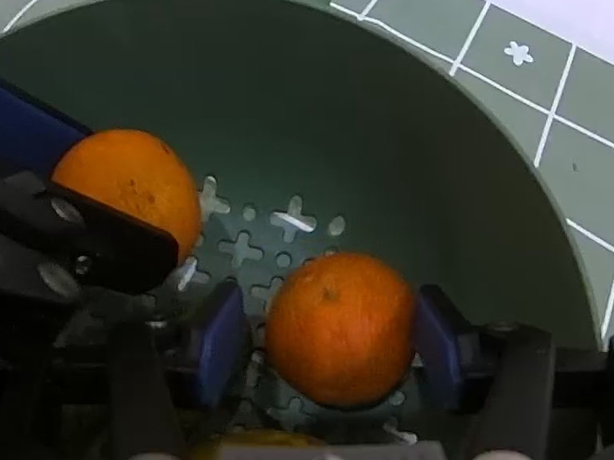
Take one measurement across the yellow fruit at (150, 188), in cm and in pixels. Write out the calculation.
True size ~ 3.9 cm
Endpoints: (78, 143), (200, 219)
Size in the image = sqrt((200 - 78)**2 + (219 - 143)**2) = 144 px
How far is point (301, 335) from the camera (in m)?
0.138
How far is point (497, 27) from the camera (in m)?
0.272
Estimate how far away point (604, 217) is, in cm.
22.3
